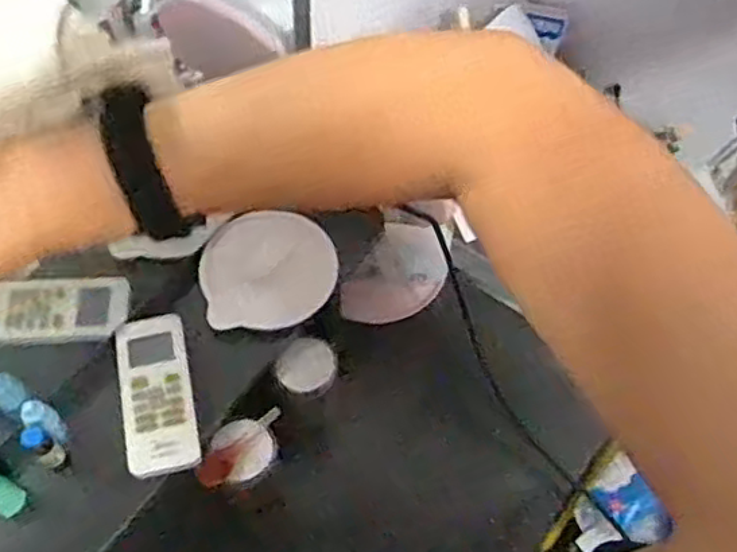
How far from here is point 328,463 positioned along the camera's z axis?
0.67 m

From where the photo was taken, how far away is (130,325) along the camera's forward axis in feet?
2.14

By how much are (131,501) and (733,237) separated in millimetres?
531

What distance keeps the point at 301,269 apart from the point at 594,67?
1.206ft

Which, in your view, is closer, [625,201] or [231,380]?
[625,201]

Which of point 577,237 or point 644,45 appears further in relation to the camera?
point 644,45

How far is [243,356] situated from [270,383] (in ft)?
0.11

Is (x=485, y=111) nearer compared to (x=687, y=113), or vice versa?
(x=485, y=111)

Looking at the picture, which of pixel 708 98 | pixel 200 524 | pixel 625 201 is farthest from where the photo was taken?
pixel 708 98

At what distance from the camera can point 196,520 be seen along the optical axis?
2.120 feet

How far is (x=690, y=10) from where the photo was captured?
673 mm

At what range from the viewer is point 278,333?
2.205 feet

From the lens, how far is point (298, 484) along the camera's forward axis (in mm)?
658

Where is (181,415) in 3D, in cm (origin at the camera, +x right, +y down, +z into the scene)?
(-14.6, 10.9, 61.4)

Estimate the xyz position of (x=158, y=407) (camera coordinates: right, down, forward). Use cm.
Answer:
(-16.5, 10.3, 61.8)

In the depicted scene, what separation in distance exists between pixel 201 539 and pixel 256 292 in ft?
0.68

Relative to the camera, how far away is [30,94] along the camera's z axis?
0.30 meters

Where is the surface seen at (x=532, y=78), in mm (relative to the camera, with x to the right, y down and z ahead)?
(64, -76, 304)

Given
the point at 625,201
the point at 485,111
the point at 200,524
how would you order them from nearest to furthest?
the point at 625,201, the point at 485,111, the point at 200,524

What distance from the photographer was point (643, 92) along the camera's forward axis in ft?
2.54

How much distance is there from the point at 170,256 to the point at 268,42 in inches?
8.00

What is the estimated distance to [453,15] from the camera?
820 millimetres

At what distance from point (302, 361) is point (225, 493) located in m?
0.12
